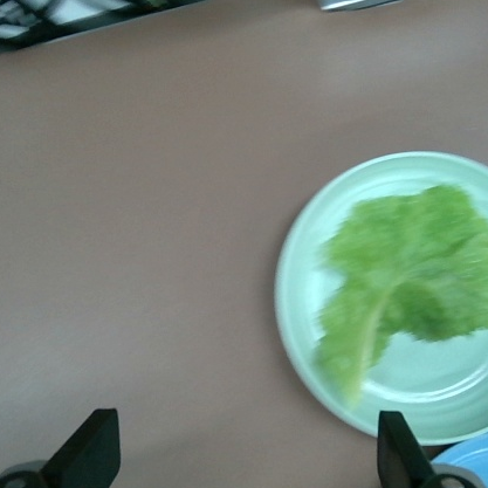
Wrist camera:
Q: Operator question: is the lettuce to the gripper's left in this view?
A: no
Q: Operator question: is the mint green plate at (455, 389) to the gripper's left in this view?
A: no
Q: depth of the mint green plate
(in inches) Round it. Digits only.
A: 12
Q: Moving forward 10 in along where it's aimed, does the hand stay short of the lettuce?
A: no
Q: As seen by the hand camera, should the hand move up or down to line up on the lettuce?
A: up
